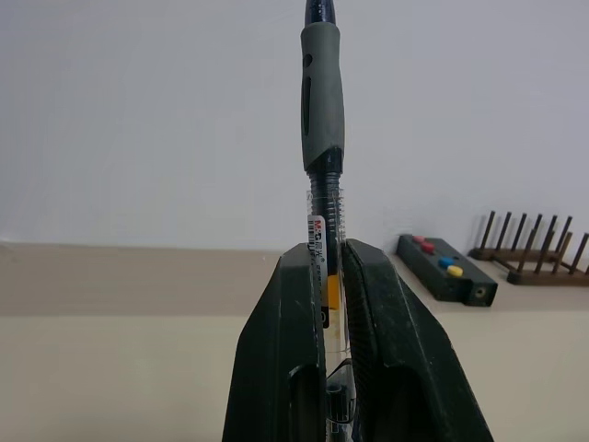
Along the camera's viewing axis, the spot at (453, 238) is 70.5 centimeters out.
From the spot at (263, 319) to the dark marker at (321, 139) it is 5.0 centimeters.
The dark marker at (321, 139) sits 9.6 centimeters from the camera.
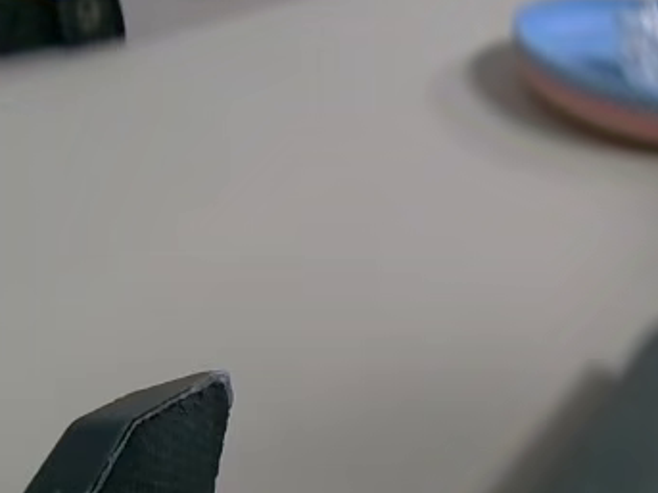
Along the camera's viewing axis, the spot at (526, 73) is 43.8 centimeters out.
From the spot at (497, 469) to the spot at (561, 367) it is 5.3 centimeters.
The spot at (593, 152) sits 39.5 centimeters from the camera.
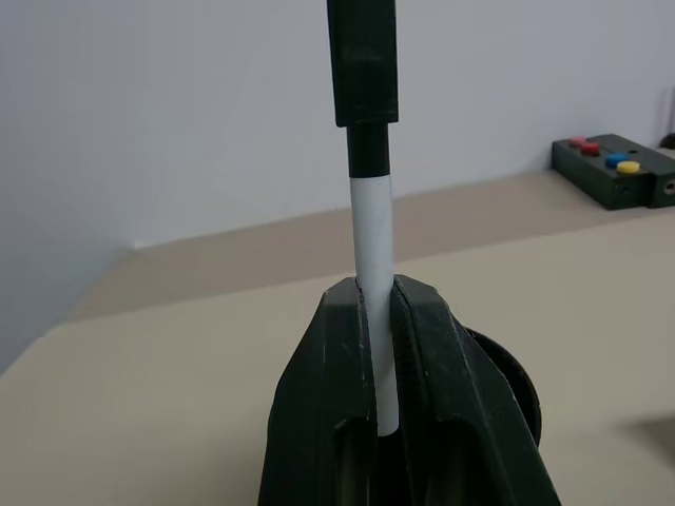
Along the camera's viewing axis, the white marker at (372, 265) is 9.1 centimeters out.
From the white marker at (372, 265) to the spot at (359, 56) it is 4.1 centimeters.
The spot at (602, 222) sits 44.7 centimeters from the camera.
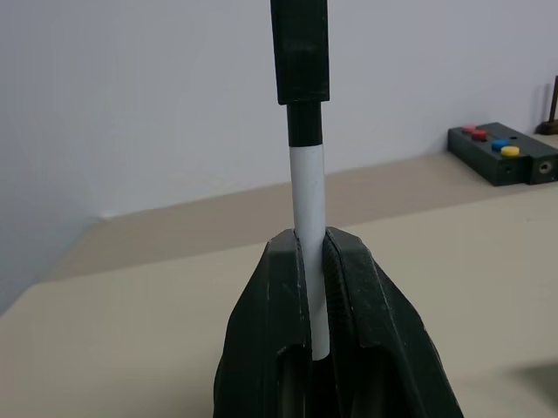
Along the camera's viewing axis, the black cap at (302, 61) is 7.8 centimeters out.
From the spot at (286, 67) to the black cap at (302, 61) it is 0.4 centimeters.
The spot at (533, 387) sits 21.3 centimeters from the camera.
